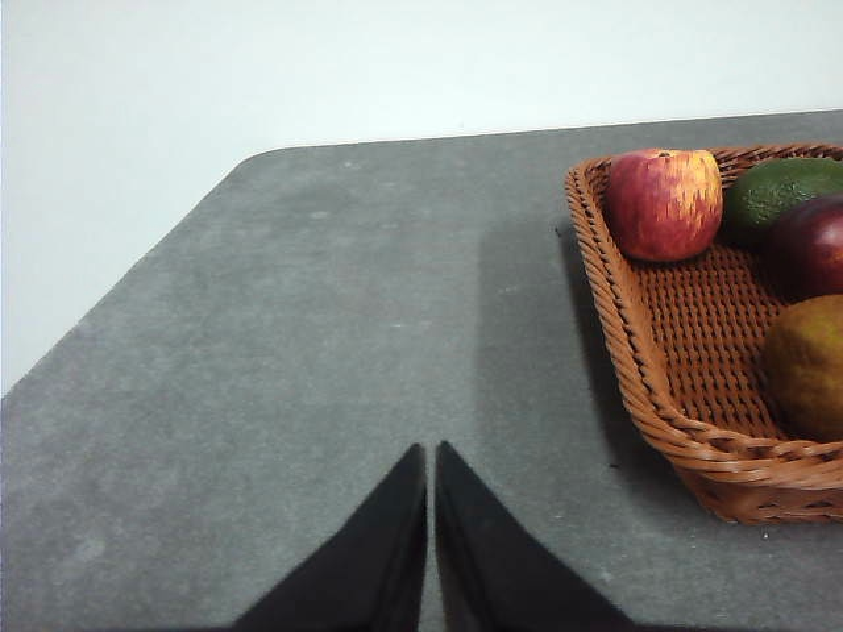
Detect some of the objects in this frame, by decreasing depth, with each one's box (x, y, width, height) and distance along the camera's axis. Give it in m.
- green avocado: [721, 158, 122, 90]; 0.371 m
- red apple: [606, 149, 117, 113]; 0.358 m
- brown wicker basket: [565, 144, 278, 379]; 0.323 m
- red apple: [765, 192, 78, 107]; 0.320 m
- brown round fruit: [763, 294, 80, 147]; 0.245 m

